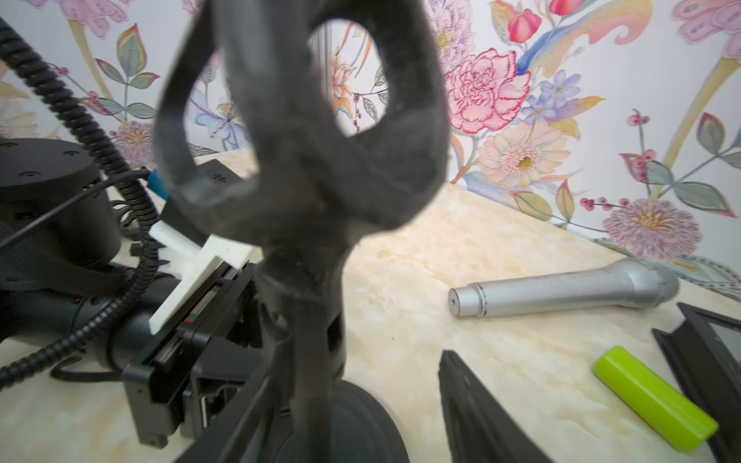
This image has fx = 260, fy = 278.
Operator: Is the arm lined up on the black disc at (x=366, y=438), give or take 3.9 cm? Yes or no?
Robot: No
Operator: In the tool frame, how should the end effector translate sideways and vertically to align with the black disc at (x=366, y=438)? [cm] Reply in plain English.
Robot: The in-plane displacement from the gripper axis to the black disc at (x=366, y=438) amounts to 0.2 cm to the right and 9.7 cm down.
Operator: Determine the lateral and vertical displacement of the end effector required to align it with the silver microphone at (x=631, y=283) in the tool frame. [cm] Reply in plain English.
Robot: In the gripper's own frame, pointing the fingers straight at the silver microphone at (x=631, y=283) calls for a shift of 27.3 cm to the right and 8.3 cm down.
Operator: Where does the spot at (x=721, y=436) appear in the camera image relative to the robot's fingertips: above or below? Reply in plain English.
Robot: The spot at (x=721, y=436) appears below the robot's fingertips in the camera image.
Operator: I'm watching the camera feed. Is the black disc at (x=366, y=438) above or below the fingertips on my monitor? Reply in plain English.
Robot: In the photo, the black disc at (x=366, y=438) is below the fingertips.
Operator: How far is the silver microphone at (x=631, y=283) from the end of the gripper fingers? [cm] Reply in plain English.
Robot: The silver microphone at (x=631, y=283) lies roughly 32.3 cm from the fingertips.
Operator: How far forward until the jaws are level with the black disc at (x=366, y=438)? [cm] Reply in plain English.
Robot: Only counting the approach direction, the black disc at (x=366, y=438) is forward of the fingertip plane by 2.6 cm.
